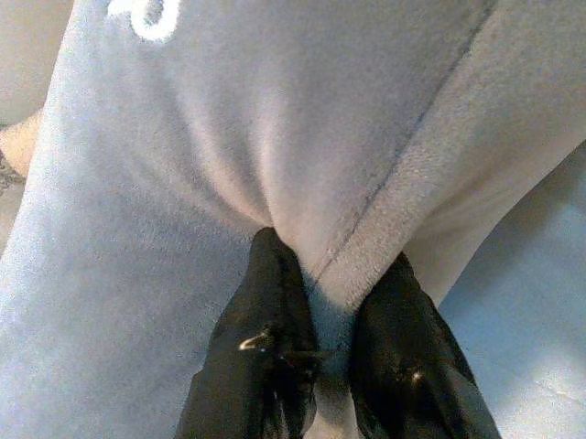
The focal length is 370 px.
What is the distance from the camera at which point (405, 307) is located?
64mm

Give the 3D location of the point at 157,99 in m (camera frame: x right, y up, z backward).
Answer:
(-0.035, 0.030, -0.095)

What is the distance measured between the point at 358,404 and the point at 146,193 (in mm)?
80

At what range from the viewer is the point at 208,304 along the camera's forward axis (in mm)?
107

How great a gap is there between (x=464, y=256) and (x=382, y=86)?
5.6cm

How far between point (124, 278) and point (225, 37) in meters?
0.08

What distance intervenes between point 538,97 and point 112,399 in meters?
0.13

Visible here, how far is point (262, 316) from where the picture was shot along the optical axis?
64 mm

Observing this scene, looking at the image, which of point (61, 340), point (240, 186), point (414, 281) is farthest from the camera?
point (61, 340)

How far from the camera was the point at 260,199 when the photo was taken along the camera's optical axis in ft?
0.29

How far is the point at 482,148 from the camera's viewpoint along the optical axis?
63 millimetres

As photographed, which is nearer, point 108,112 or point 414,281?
point 414,281

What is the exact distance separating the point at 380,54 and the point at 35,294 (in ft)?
0.45

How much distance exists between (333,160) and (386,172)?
0.40 inches

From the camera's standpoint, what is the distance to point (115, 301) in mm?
116

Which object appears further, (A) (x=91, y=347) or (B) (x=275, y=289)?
(A) (x=91, y=347)

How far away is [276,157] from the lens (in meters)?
0.08

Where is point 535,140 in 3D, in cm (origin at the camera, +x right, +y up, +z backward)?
(4.5, 1.4, -6.8)

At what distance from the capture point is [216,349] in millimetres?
63

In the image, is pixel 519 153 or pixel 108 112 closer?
pixel 519 153

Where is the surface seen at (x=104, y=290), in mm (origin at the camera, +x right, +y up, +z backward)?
(-60, -24, -118)

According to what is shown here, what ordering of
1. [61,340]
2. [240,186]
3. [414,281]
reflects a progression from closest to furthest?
[414,281], [240,186], [61,340]

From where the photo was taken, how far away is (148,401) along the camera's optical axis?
10.9 cm
